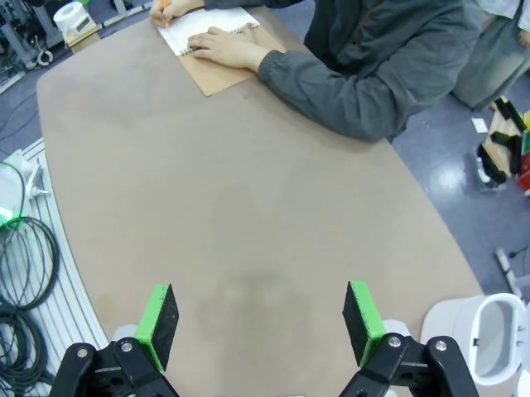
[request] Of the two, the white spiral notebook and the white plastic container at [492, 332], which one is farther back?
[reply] white spiral notebook
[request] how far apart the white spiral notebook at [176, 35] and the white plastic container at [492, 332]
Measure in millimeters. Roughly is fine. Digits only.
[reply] 864
